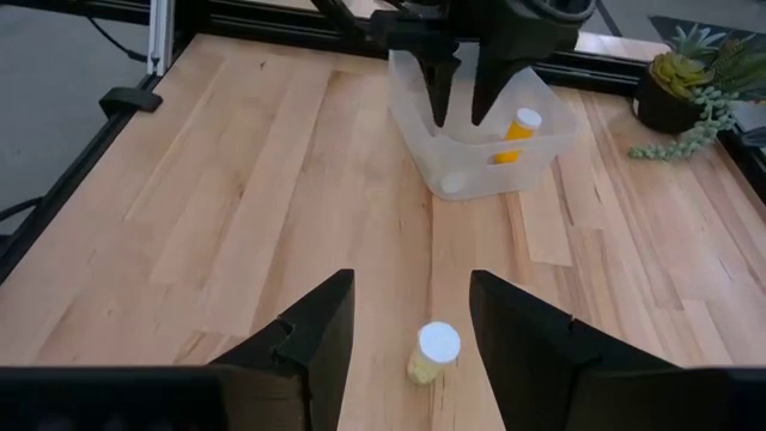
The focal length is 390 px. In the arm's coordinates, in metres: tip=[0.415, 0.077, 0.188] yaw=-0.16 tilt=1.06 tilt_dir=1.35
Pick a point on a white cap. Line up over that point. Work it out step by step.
White cap: pixel (437, 335)
Going straight down, the gripper lands: below the image
Offset right in the image ≈ 0.039 m
Offset up in the image ≈ 0.044 m
Image right, in the arm's axes = (cos(yaw), sin(yaw)) = (cos(-0.16), sin(-0.16)) = (0.987, -0.159)
Image up, in the arm's axes = (-sin(yaw), cos(yaw)) = (0.159, 0.987)
Move = offset right · image right + offset up · image up = 0.039 · (0.987, -0.159) + 0.044 · (0.159, 0.987) = (0.045, 0.037) m
Target = tip + move = (0.415, 0.077) + (0.045, 0.037) = (0.460, 0.114) m
Length of the move = √(0.045² + 0.037²) = 0.058 m
Lined up to begin with (within 0.02 m)? 0.058 ≥ 0.02, so no
